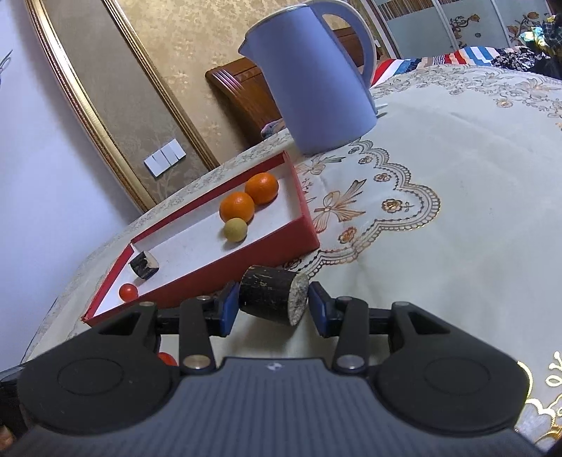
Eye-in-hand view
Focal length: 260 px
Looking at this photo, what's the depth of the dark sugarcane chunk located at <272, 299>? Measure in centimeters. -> 12.4 cm
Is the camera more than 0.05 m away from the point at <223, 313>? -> yep
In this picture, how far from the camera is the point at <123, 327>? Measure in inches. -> 3.0 in
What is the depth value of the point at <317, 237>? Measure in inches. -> 9.1 in
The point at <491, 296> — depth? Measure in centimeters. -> 10.0 cm
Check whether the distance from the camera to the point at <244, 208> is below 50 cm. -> yep
